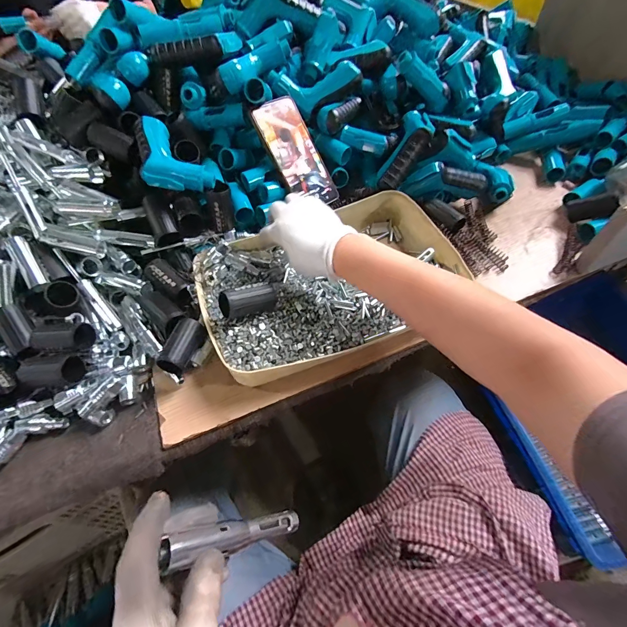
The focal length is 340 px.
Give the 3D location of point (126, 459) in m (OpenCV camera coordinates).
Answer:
(-0.204, 0.160, 0.373)

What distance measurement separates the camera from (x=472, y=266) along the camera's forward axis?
1.651 ft

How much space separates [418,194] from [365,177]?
0.097 meters

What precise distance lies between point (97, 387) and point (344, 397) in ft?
1.918

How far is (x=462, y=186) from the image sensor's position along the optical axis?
0.534m

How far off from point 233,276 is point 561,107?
667 mm

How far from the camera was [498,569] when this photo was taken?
25.0cm

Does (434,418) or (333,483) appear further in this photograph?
(333,483)

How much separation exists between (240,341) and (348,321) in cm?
12.9

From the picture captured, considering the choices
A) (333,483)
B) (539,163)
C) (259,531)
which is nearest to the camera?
(259,531)

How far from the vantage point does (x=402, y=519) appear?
440 millimetres

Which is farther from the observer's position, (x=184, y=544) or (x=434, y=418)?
(x=434, y=418)

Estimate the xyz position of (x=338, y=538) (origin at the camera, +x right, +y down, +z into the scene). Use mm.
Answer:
(35, 314, 476)

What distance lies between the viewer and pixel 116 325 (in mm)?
453

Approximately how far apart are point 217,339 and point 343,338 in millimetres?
147

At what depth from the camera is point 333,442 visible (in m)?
0.858

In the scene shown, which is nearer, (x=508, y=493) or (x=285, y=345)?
(x=285, y=345)

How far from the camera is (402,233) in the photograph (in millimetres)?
542

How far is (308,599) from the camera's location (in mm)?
367

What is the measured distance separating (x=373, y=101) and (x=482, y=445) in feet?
1.862

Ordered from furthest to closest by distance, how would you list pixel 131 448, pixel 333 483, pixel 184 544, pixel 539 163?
1. pixel 333 483
2. pixel 539 163
3. pixel 131 448
4. pixel 184 544

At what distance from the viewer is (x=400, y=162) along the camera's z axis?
514 millimetres

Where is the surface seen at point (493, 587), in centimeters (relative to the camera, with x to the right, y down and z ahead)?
(12.3, 18.8, 23.4)
